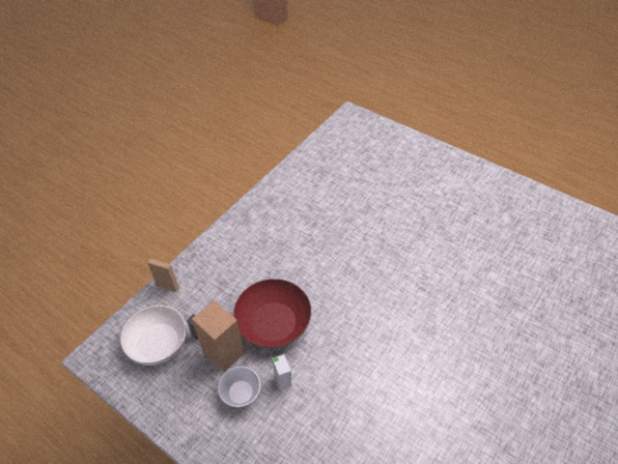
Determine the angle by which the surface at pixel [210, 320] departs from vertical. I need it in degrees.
approximately 90°

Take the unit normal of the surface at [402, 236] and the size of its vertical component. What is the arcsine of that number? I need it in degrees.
approximately 90°

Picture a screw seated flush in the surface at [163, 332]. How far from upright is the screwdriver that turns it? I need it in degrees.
approximately 0°

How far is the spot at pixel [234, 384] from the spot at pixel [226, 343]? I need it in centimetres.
approximately 10.1 cm

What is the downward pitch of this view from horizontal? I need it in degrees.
approximately 50°

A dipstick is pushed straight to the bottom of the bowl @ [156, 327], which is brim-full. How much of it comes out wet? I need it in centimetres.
approximately 3.8 cm

